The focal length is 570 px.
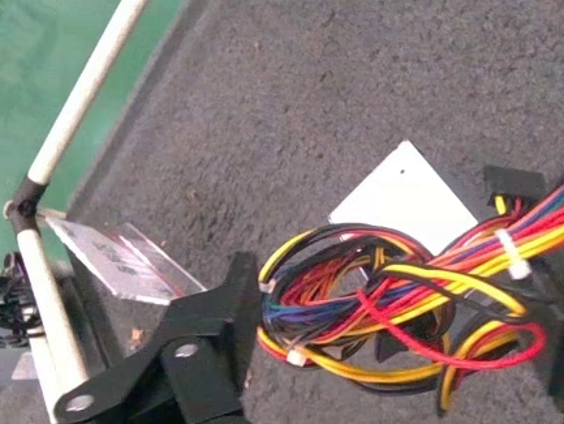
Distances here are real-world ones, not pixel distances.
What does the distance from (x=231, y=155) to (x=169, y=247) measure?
0.143 metres

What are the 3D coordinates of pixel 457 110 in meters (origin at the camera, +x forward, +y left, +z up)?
(0.469, -0.148, 0.085)

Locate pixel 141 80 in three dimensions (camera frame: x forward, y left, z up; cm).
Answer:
(84.6, 19.5, 18.5)

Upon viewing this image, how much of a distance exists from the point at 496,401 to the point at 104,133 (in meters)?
0.699

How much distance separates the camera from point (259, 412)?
0.550 meters

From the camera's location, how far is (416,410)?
431 millimetres

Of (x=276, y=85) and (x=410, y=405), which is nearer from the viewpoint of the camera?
(x=410, y=405)

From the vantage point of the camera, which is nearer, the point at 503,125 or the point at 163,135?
the point at 503,125

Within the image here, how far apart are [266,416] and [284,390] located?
34mm

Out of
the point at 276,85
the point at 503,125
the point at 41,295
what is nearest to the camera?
the point at 503,125

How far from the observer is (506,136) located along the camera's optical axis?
43.1cm

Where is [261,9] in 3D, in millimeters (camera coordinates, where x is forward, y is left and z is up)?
(695, 22, 238)

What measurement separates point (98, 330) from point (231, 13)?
0.448 meters

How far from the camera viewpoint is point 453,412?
40.9 centimetres

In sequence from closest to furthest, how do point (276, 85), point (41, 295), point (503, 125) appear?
1. point (503, 125)
2. point (276, 85)
3. point (41, 295)

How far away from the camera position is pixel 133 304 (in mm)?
750

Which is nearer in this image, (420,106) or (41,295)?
(420,106)

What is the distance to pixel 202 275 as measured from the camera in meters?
0.664

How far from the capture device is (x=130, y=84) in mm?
867

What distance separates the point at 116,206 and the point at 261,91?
29.7 centimetres

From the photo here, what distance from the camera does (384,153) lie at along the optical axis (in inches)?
20.23

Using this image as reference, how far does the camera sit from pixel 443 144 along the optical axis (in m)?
0.471
